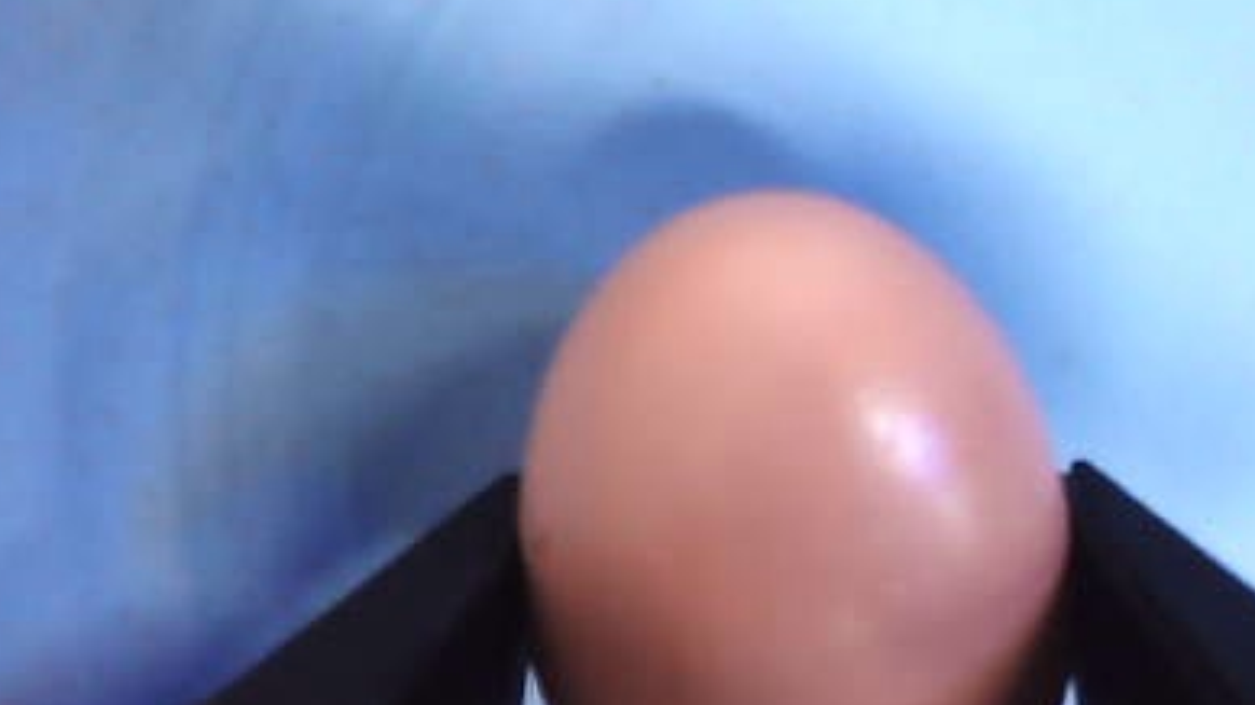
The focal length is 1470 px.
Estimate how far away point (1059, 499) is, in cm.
11.6
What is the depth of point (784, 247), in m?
0.12
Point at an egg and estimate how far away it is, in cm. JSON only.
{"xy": [794, 528], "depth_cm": 10.1}
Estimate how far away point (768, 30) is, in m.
0.16
